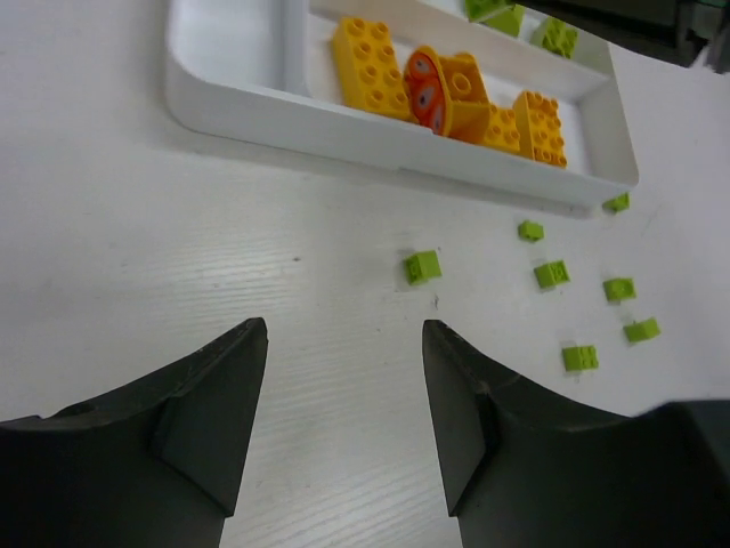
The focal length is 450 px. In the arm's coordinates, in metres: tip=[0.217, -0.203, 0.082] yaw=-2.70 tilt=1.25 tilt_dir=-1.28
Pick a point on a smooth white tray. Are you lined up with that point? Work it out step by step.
Smooth white tray: pixel (275, 69)
Where the gripper would land, going straight down: (288, 362)
Gap right in the picture ≈ -0.019 m
Gap up in the picture ≈ 0.166 m
Picture right, in the arm's axes = (cos(yaw), sin(yaw)) = (cos(-2.70), sin(-2.70)) = (-0.904, -0.427)
Picture up, in the arm's axes = (-sin(yaw), cos(yaw)) = (0.427, -0.904)
Move = gap right × picture right + gap up × picture up = -0.019 × (-0.904, -0.427) + 0.166 × (0.427, -0.904) = (0.088, -0.142) m
Target = tip + move = (0.217, -0.203) + (0.088, -0.142) = (0.305, -0.345) m
Distance to move = √(0.088² + (-0.142)²) = 0.167 m
Lined up (within 0.02 m)? 0.167 ≥ 0.02, so no
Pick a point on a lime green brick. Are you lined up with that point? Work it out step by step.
Lime green brick: pixel (422, 265)
Where the gripper would land, going straight down: (288, 362)
Gap right in the picture ≈ 0.070 m
Gap up in the picture ≈ 0.057 m
Picture right, in the arm's axes = (cos(yaw), sin(yaw)) = (cos(-2.70), sin(-2.70)) = (-0.904, -0.427)
Picture up, in the arm's axes = (-sin(yaw), cos(yaw)) = (0.427, -0.904)
Move = gap right × picture right + gap up × picture up = 0.070 × (-0.904, -0.427) + 0.057 × (0.427, -0.904) = (-0.039, -0.081) m
Target = tip + move = (0.217, -0.203) + (-0.039, -0.081) = (0.178, -0.284) m
Distance to move = √((-0.039)² + (-0.081)²) = 0.090 m
Lined up (within 0.02 m)? 0.090 ≥ 0.02, so no
